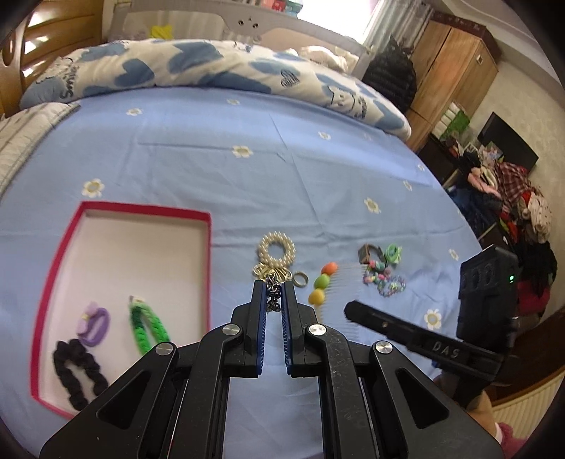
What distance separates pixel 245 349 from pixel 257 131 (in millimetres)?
564

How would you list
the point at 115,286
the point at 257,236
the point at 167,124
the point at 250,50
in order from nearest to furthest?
the point at 115,286
the point at 257,236
the point at 167,124
the point at 250,50

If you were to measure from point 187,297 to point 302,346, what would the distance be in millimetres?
201

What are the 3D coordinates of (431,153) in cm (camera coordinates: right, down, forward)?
(158.6, -78.6, 164.8)

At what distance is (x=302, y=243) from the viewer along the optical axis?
350 mm

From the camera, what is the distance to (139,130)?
0.407 meters

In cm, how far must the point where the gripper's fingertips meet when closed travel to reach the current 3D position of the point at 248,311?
3.4

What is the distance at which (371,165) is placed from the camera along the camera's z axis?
65.1cm

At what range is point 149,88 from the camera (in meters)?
0.567

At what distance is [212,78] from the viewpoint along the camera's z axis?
0.634m

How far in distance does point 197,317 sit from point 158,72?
2.612 ft

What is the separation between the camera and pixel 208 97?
2.010 feet

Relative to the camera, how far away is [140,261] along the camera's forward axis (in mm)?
244

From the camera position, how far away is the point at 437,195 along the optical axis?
730 mm

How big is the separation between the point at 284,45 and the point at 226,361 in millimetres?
1762

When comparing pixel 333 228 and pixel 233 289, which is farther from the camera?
pixel 333 228

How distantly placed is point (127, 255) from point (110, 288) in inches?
2.05

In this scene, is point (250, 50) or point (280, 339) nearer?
point (280, 339)

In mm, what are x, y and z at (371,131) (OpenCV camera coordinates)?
(475, -484, 893)

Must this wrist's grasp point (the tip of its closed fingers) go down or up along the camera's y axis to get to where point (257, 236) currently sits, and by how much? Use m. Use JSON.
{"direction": "up", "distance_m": 0.029}

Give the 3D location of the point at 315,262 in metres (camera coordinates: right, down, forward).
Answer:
(0.067, 0.047, 0.334)

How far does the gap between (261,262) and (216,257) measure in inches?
2.43

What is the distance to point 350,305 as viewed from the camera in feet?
0.583

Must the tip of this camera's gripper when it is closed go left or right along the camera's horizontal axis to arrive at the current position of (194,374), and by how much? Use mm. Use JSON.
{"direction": "left", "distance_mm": 24}

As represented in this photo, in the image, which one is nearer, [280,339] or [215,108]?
[280,339]

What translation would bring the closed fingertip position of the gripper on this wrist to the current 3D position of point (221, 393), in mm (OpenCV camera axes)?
(-15, 14, -79)

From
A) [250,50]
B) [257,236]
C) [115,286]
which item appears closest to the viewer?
[115,286]
